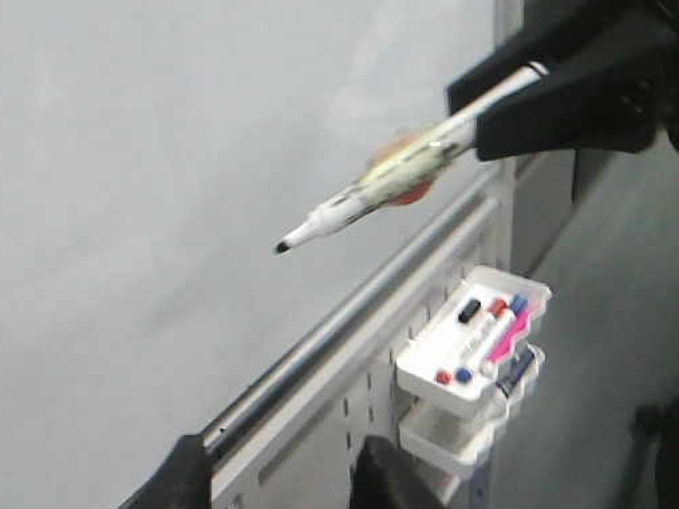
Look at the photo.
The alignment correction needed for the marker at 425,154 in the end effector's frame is 2.3 inches to the right and 1.2 inches up.
